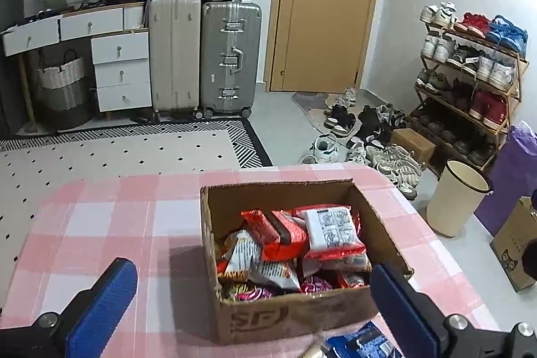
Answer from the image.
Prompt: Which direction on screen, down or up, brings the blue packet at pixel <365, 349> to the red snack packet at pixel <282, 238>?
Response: up

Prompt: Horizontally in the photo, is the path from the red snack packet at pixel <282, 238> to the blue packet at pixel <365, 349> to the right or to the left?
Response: right

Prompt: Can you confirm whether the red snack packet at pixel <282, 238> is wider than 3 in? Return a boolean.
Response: False

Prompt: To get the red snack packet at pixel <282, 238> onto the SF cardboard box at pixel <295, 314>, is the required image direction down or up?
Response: down

